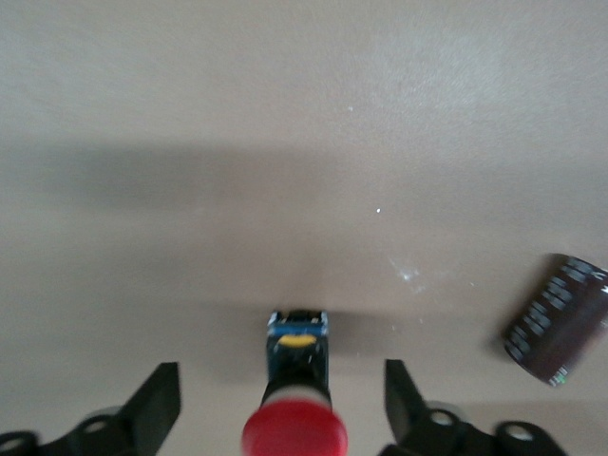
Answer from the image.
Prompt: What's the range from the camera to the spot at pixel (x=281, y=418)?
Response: The range from the camera to the spot at pixel (x=281, y=418) is 0.131 metres.

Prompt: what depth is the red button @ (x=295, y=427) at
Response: The red button @ (x=295, y=427) lies at roughly 0.130 metres from the camera.

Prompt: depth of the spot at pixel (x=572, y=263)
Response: Seen from the camera, the spot at pixel (x=572, y=263) lies at a depth of 0.188 metres.

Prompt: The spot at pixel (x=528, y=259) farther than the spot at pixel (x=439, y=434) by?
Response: The distance from the camera to the spot at pixel (x=528, y=259) exceeds that to the spot at pixel (x=439, y=434) by 0.096 metres.

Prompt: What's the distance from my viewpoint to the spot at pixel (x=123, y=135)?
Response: The scene depth at the spot at pixel (x=123, y=135) is 0.176 metres.

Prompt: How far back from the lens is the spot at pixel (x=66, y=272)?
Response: Relative to the camera, the spot at pixel (x=66, y=272) sits at a depth of 0.195 metres.

